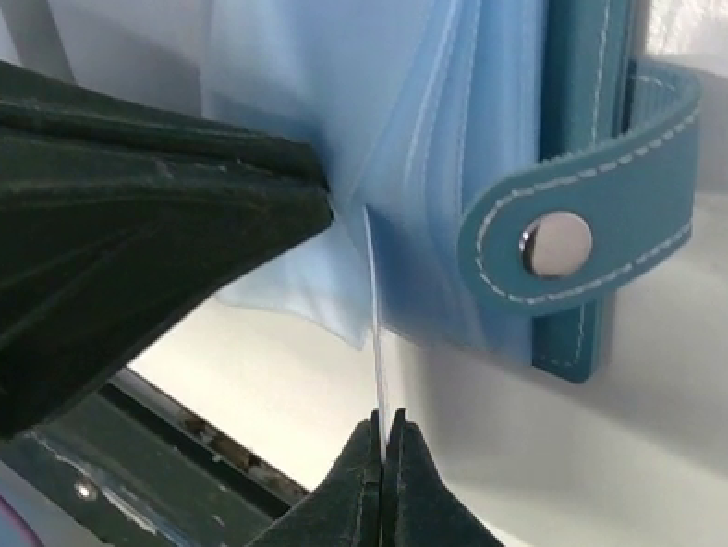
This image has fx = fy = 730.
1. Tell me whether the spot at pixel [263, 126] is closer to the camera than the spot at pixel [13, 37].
yes
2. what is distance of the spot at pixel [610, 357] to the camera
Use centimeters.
14.0 cm
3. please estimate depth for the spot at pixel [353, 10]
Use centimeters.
13.5 cm
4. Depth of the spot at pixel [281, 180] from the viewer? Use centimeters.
15.1 cm
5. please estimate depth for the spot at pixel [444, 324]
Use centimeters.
15.5 cm
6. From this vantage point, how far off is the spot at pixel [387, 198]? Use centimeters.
14.7 cm
